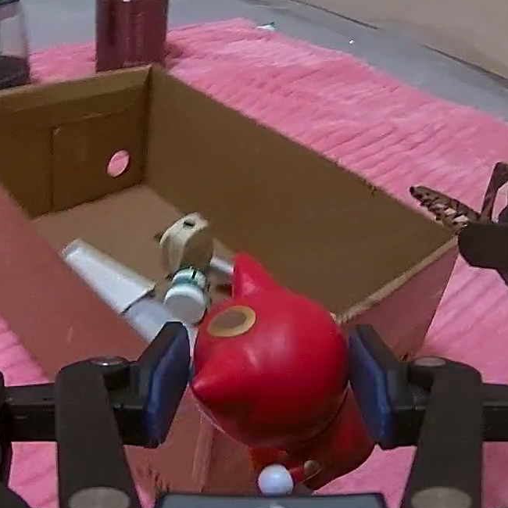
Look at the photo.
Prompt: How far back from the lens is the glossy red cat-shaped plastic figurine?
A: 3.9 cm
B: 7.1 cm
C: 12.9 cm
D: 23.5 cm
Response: C

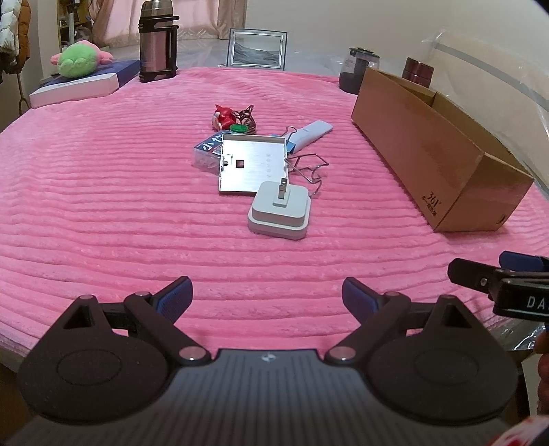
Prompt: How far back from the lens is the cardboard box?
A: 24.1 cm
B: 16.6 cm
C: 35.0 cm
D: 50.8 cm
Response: A

